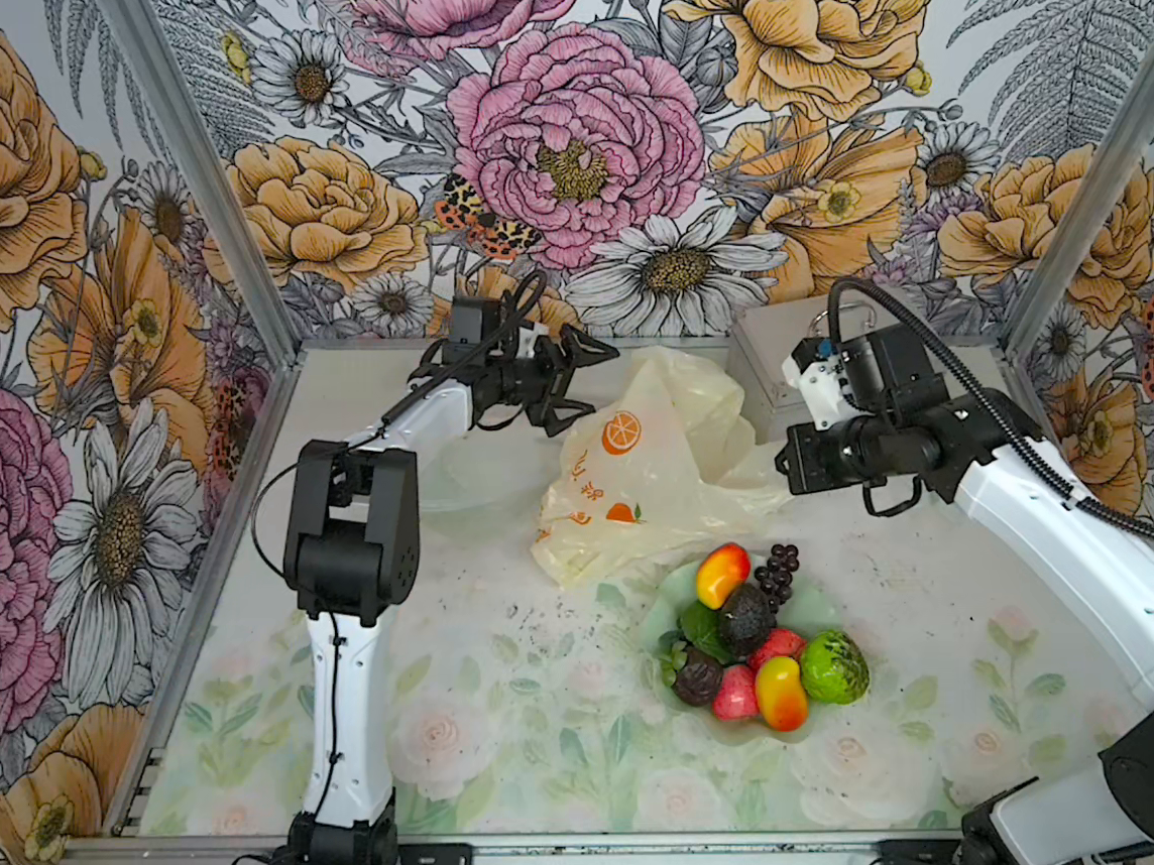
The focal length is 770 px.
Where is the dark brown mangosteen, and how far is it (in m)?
(698, 681), 0.808 m
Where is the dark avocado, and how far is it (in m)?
(749, 614), 0.830 m
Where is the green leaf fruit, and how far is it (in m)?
(701, 625), 0.864 m
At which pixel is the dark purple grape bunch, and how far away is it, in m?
(775, 577), 0.905 m
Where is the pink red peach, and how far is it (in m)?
(735, 699), 0.815 m
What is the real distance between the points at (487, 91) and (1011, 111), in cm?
67.7
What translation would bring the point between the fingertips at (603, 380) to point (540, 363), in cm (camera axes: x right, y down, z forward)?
-7.6, -1.8, -6.8
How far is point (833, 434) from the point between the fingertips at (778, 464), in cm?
12.4
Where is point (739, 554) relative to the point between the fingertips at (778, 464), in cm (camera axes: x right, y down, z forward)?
-2.9, 11.2, 7.7
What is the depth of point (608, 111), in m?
0.994
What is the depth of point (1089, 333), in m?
1.110
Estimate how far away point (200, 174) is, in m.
1.015
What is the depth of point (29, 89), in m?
0.742
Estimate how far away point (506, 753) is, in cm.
83.7
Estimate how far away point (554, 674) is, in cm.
89.3
